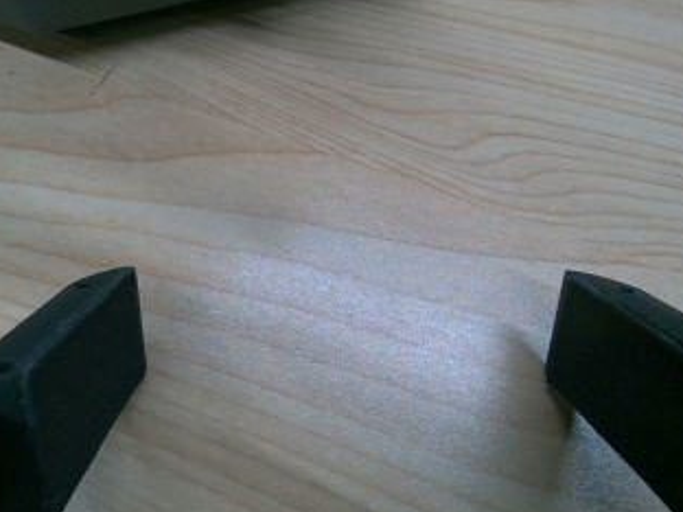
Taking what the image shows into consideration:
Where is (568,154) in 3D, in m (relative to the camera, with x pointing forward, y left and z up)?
(0.130, -0.059, 0.027)

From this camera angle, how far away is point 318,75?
5.35 inches

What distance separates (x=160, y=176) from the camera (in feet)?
0.376

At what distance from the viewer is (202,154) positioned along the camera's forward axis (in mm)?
119

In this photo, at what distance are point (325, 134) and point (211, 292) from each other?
0.052 meters

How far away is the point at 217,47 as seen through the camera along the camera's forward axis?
138mm

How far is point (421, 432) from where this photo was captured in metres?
0.092

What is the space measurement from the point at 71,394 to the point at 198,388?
0.110ft

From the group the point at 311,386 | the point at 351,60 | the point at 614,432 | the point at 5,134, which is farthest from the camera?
the point at 351,60

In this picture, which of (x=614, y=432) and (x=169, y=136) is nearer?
(x=614, y=432)

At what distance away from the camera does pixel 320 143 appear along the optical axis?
124 mm

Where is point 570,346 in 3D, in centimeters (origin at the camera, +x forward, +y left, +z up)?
(8.2, -3.8, -1.5)

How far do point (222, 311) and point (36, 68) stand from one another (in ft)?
0.307

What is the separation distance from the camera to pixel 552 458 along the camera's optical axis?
3.63 inches

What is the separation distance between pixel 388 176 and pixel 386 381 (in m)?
0.052

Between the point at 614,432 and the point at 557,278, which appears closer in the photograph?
the point at 614,432

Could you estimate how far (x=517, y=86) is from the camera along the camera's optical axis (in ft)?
0.463

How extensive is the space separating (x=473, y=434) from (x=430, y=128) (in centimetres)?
7.8

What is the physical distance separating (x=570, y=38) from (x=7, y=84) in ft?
0.548

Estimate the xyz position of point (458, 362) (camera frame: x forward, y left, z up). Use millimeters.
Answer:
(99, -24, -22)

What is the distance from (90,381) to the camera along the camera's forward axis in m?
0.064

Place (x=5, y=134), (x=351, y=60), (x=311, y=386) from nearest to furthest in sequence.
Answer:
(x=311, y=386), (x=5, y=134), (x=351, y=60)

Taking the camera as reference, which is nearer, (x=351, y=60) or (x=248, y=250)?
(x=248, y=250)
